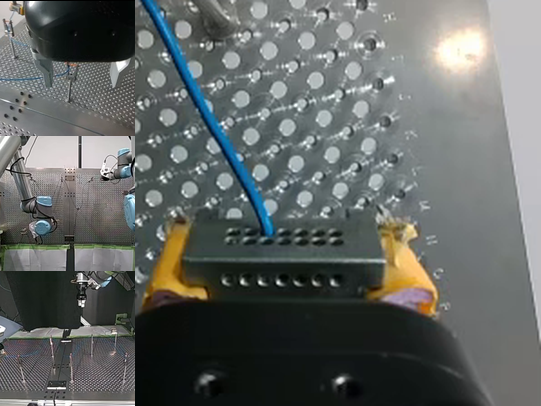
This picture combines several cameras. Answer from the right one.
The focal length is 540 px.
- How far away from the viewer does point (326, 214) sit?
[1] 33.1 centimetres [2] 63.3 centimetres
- 1
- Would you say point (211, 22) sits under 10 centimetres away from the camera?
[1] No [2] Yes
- 1
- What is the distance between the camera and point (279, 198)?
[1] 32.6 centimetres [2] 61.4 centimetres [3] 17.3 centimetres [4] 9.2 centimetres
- 1
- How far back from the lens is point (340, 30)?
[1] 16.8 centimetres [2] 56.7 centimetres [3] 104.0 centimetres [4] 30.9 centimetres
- 4
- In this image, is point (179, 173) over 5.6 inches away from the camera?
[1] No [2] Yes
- 2
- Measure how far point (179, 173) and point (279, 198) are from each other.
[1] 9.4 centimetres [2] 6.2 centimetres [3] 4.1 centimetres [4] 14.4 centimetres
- 2
